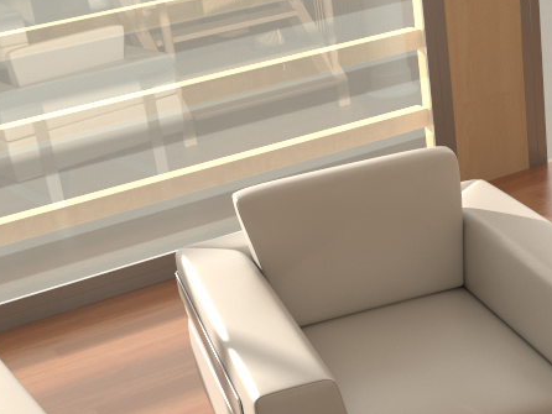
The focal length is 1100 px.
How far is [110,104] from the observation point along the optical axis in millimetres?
3904

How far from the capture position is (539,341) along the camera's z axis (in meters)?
2.43

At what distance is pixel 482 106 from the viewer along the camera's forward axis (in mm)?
4565

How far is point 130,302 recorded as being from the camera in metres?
4.02

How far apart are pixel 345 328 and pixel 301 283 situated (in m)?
0.15

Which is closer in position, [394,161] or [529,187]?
[394,161]

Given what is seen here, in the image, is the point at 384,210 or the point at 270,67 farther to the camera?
the point at 270,67

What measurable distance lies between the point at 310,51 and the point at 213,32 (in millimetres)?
398

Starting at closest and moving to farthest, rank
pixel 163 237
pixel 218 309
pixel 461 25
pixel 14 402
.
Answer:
pixel 14 402 < pixel 218 309 < pixel 163 237 < pixel 461 25

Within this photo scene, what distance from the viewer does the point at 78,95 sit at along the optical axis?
385 centimetres

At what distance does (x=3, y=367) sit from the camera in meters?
2.34

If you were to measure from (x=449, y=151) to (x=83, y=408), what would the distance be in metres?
1.37

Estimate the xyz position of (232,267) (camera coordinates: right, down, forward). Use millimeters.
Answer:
(-106, 148, 2668)

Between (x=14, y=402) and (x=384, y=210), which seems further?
(x=384, y=210)

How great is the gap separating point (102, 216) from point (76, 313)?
0.36m

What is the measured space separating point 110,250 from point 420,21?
1.50 metres

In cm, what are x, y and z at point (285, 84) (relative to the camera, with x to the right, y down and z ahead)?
(4, -46, 417)

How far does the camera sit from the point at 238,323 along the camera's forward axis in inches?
93.2

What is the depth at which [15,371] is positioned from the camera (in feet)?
11.9

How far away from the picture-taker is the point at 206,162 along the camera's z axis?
13.5ft

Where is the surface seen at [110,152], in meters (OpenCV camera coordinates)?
(-0.59, -0.19, 3.95)

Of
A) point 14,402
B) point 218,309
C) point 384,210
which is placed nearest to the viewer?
point 14,402

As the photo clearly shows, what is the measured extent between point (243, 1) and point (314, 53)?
1.17ft
